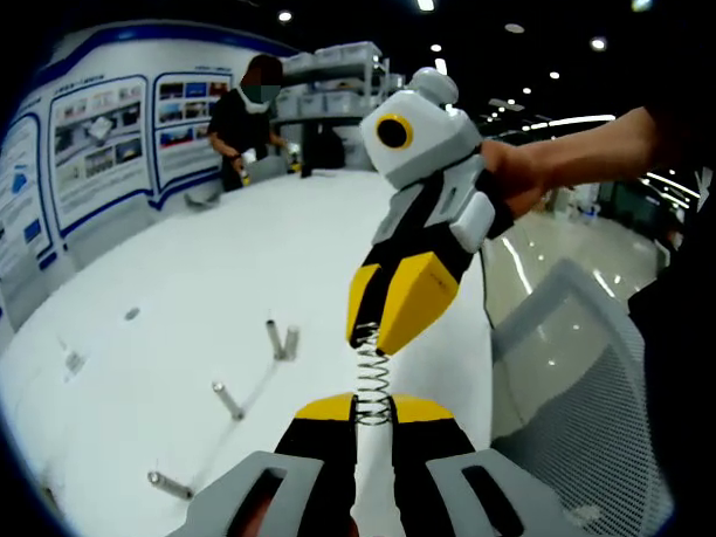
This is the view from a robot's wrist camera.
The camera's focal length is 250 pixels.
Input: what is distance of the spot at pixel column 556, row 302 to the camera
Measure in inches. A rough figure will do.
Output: 9 inches
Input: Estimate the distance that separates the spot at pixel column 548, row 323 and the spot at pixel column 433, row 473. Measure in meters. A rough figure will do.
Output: 0.30 meters
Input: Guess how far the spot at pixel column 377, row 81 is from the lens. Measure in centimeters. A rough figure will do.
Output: 235 centimeters
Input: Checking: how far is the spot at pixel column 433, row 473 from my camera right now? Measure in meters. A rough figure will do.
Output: 0.05 meters
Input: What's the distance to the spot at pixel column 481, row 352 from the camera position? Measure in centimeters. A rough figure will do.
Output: 29 centimeters
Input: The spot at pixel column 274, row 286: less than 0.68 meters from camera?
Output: Yes
